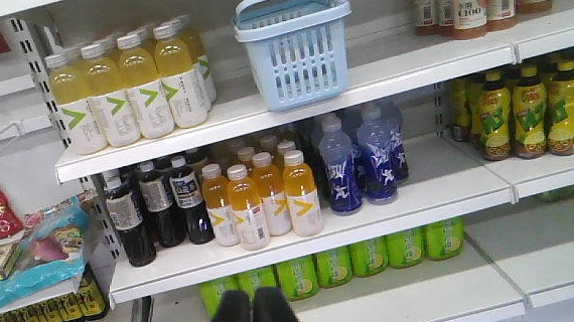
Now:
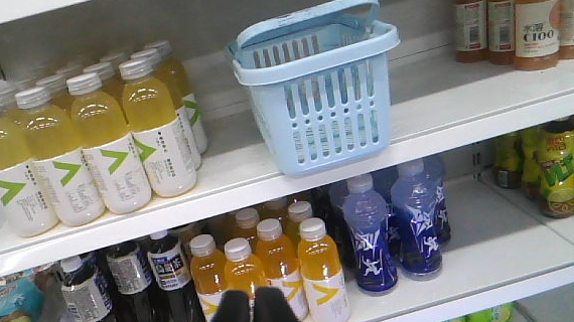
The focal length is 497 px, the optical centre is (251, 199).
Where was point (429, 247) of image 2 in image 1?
[386, 177]
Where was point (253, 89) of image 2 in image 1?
[247, 45]
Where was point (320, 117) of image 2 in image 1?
[295, 66]
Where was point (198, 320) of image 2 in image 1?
[208, 233]
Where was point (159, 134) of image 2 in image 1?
[180, 79]
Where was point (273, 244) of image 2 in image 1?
[264, 170]
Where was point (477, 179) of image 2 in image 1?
[440, 136]
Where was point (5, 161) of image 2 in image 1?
[72, 97]
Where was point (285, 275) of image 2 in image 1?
[273, 195]
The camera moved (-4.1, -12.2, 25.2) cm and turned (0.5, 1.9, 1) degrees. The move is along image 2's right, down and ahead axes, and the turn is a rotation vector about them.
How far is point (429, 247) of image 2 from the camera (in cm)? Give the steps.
Same point in image 1: (386, 177)
Lens distortion: small
With the camera's turn undone = (386, 177) rotated by (-0.5, -1.9, -1) degrees = (368, 179)
Disparity in y = 179 - 247 = -68 px
Pixels from centre = 179 - 199 = -20 px
Depth = (focal length × move down - pixels from centre × move ahead) / disparity = (497 × (-12.2) - (-20) × 25.2) / (-68) = (-6063.4 - (-504)) / (-68) = -5559.4 / (-68) = 81.8 cm
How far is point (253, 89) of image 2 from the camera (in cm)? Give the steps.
Same point in image 1: (247, 45)
Lens distortion: small
With the camera's turn undone = (247, 45) rotated by (-0.5, -1.9, -1) degrees = (228, 50)
Disparity in y = 50 - 89 = -39 px
Pixels from centre = 50 - 199 = -149 px
Depth = (focal length × move down - pixels from centre × move ahead) / disparity = (497 × (-12.2) - (-149) × 25.2) / (-39) = (-6063.4 - (-3754.8)) / (-39) = -2308.6 / (-39) = 59.2 cm
